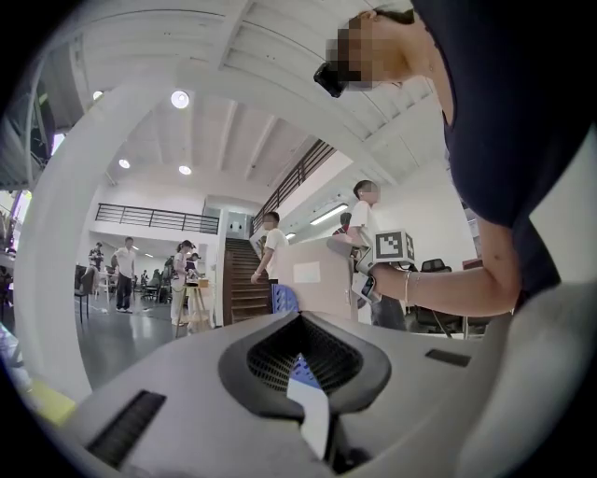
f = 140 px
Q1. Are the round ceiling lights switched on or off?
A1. They're switched on.

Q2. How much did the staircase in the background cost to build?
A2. The photo can't tell us that.

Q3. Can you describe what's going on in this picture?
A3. A fisheye view shows a large, bright indoor space with white beams overhead, a staircase and a railed upper level. A person in a dark sleeveless top leans in close on the right, with a black-and-white square marker near their hand. Several other people stand around in the background, and part of a grey device with a blue-and-white tip fills the foreground.

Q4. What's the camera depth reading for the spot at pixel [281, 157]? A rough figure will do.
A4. Maybe 6.1 m.

